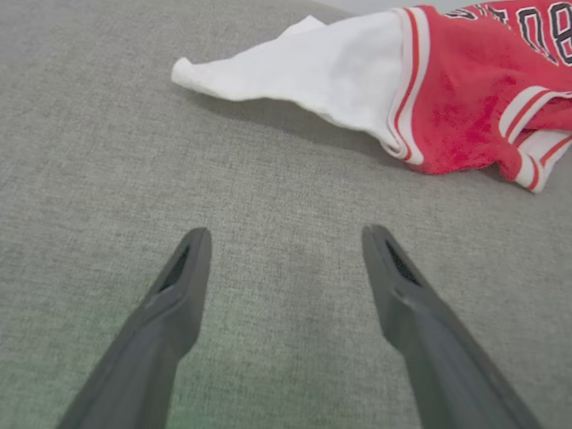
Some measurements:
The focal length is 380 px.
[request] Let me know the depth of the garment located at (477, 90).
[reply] 19.0 centimetres.
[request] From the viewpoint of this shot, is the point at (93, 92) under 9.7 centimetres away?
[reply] No.
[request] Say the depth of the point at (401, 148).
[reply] 18.6 centimetres.
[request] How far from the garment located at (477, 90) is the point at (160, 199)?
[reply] 16.4 centimetres.
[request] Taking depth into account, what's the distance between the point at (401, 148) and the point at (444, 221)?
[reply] 4.1 centimetres.
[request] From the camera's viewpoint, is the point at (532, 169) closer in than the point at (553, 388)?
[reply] No.
